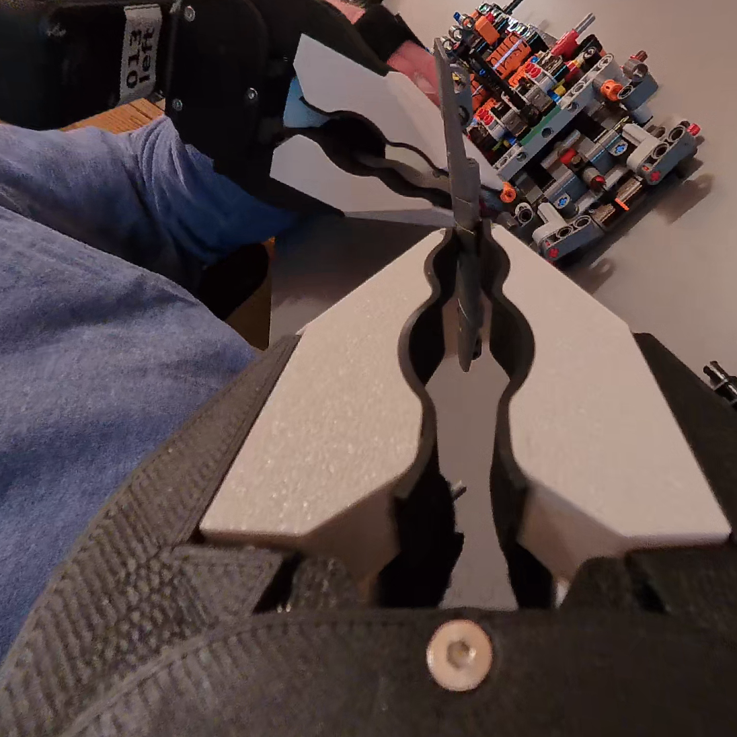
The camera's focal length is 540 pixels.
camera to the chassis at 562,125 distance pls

Looks like 8.2 in.

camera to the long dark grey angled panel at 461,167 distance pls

Looks like 5.1 in.

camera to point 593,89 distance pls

Looks like 7.9 in.

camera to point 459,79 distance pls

Looks like 9.5 in.

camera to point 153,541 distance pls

Looks like 2.8 in.

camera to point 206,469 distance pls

Looks like 3.1 in.

